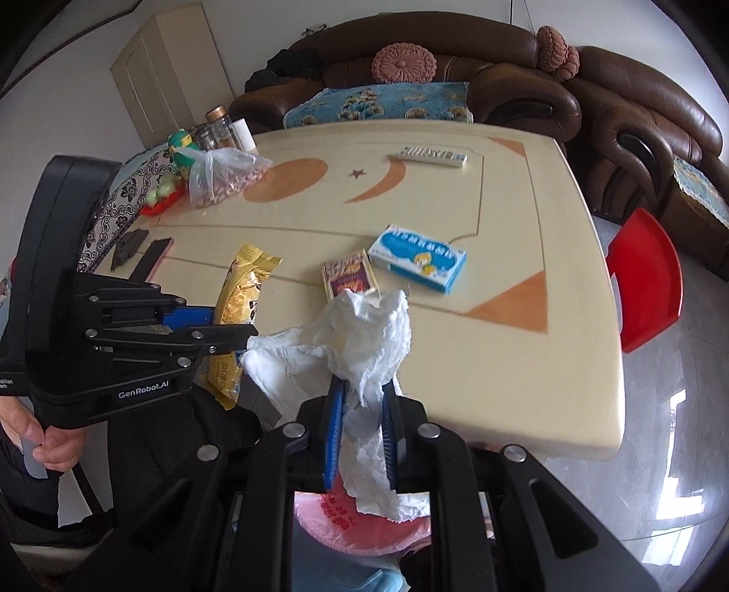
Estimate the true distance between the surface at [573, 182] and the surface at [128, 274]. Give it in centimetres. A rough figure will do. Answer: 104
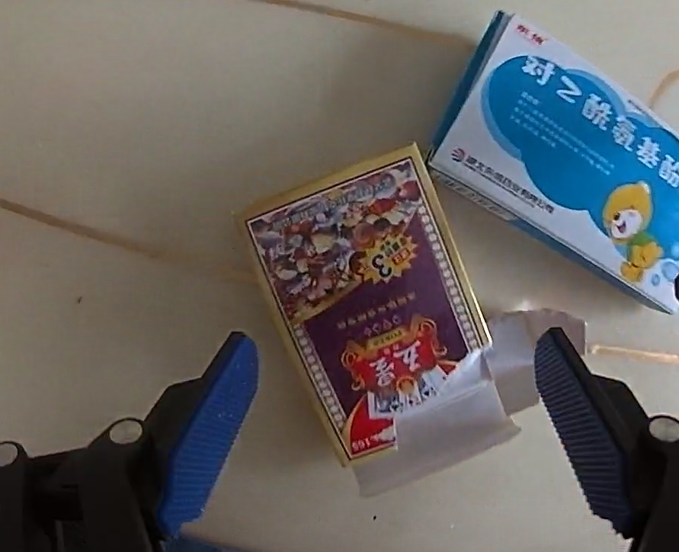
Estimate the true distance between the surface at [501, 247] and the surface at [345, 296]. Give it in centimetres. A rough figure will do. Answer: 6
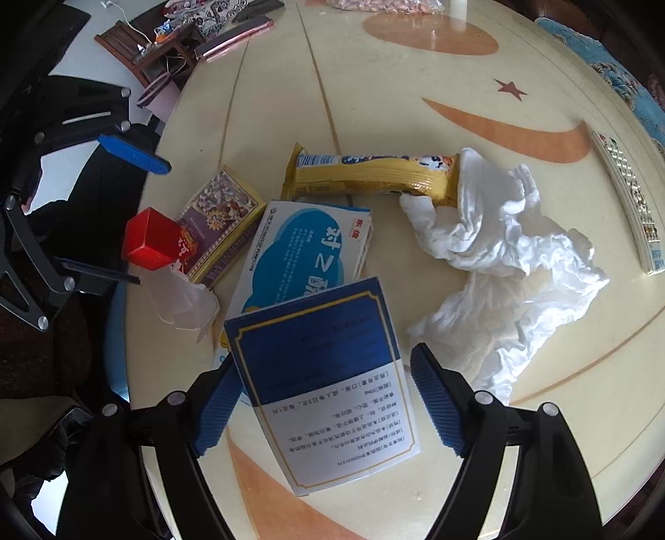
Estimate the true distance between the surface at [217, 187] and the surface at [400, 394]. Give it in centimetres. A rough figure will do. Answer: 16
